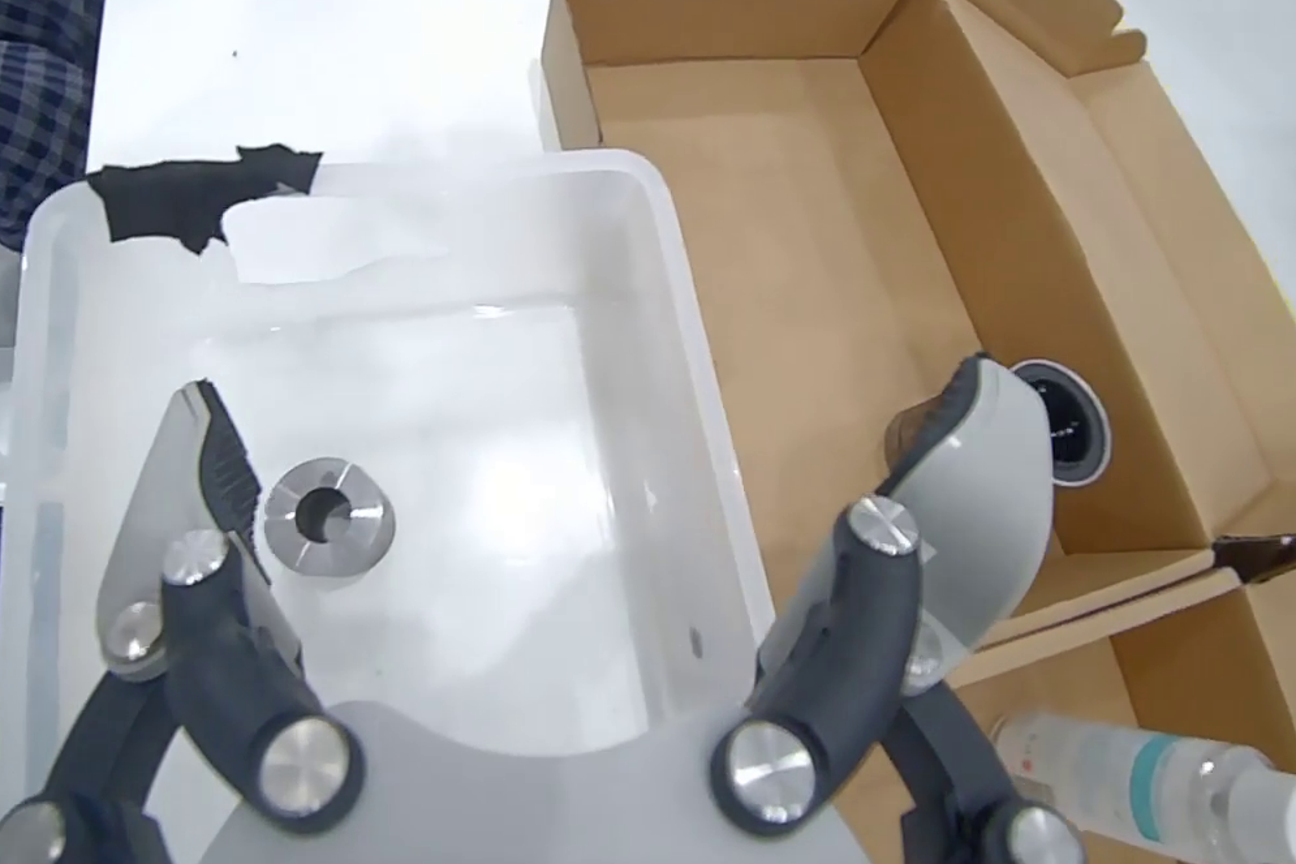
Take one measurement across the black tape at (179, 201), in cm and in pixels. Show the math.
True span ≈ 6.3 cm
Edge pixels: (107, 216), (309, 188)
Apparent span = √((309 - 107)² + (216 - 188)²) = 204 px
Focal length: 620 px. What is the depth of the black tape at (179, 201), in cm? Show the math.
Depth = focal length × true span / apparent span = 620 × 6.3 / 204 = 19.1 cm
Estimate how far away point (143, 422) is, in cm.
25.0
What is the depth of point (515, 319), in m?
0.291
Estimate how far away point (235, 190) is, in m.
0.191
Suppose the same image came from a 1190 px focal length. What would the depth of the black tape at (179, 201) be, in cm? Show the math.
Depth = focal length × true span / apparent span = 1190 × 6.3 / 204 = 36.8 cm
